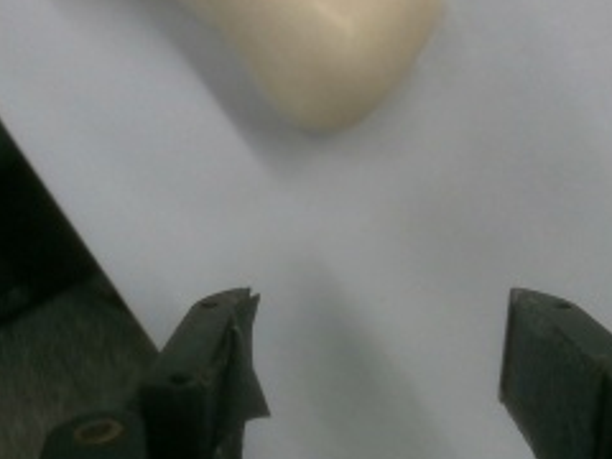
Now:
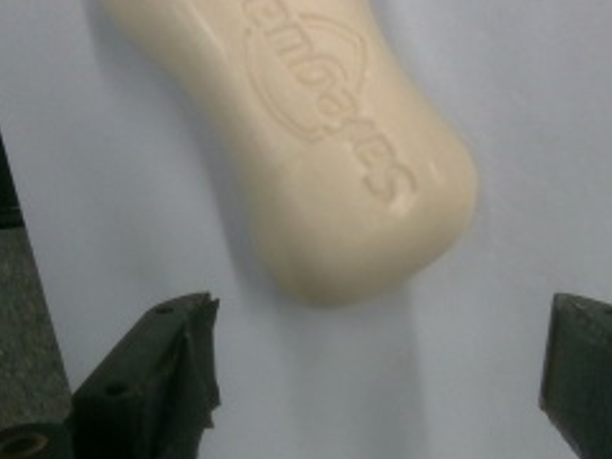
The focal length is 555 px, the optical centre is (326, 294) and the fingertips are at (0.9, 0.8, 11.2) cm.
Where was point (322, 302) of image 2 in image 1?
[322, 130]
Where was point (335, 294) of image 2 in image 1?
[334, 113]
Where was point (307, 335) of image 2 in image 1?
[317, 179]
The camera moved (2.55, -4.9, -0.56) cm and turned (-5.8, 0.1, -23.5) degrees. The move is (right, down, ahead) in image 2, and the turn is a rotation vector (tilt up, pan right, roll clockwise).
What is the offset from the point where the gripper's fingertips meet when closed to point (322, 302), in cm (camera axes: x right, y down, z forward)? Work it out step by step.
In image 1: (322, 130)
Lens distortion: small
With the camera's turn undone = (322, 130) rotated by (5.8, -0.1, 23.5) degrees = (401, 81)
Shift in y = 81 - 302 = -221 px
Pixels from centre = 81 - 294 = -213 px
Depth = (focal length · move down - pixels from centre · move ahead) / shift = (555 · (-4.9) - (-213) · (-0.56)) / (-221) = (-2719.5 - 119.28) / (-221) = -2838.78 / (-221) = 12.8 cm
Right of the camera = (x - centre x) · depth / focal length = (322 - 326) · 12.8 / 555 = -0.1 cm
Down from the camera = (y - centre y) · depth / focal length = (302 - 294) · 12.8 / 555 = 0.2 cm
From the fingertips = (right, down, depth) - fingertips = (-0.1, 0.2, 12.8) - (0.9, 0.8, 11.2) = (-1.0, -0.6, 1.6) cm
Would the fingertips close on that exact spot? no
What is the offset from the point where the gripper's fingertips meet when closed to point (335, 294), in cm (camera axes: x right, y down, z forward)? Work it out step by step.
In image 1: (334, 113)
Lens distortion: small
With the camera's turn undone = (334, 113) rotated by (5.8, -0.1, 23.5) degrees = (419, 69)
Shift in y = 69 - 294 = -225 px
Pixels from centre = 69 - 294 = -225 px
Depth = (focal length · move down - pixels from centre · move ahead) / shift = (555 · (-4.9) - (-225) · (-0.56)) / (-225) = (-2719.5 - 126) / (-225) = -2845.5 / (-225) = 12.6 cm
Right of the camera = (x - centre x) · depth / focal length = (335 - 326) · 12.6 / 555 = 0.2 cm
Down from the camera = (y - centre y) · depth / focal length = (294 - 294) · 12.6 / 555 = 0.0 cm
From the fingertips = (right, down, depth) - fingertips = (0.2, 0.0, 12.6) - (0.9, 0.8, 11.2) = (-0.7, -0.8, 1.4) cm
Would the fingertips close on that exact spot? no
